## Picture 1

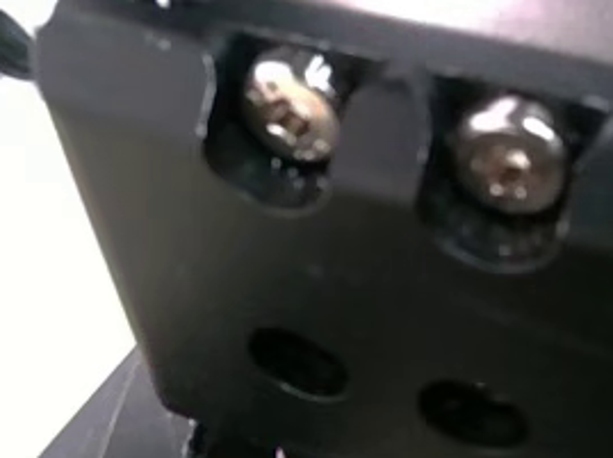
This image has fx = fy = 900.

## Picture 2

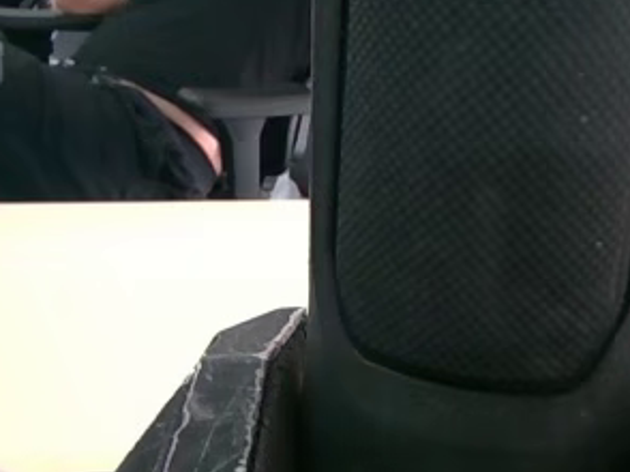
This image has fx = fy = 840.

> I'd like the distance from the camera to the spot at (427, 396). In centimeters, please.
6.7 centimetres
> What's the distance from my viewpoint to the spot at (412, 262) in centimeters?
6.4 centimetres
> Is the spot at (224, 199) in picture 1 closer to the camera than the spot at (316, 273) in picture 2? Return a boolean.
True
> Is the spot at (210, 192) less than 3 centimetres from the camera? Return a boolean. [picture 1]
False
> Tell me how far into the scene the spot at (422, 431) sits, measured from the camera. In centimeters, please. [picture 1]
5.3 centimetres
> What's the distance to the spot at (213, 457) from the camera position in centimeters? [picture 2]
6.4 centimetres
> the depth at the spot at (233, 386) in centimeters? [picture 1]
5.6 centimetres
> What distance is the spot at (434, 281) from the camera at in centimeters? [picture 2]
6.4 centimetres
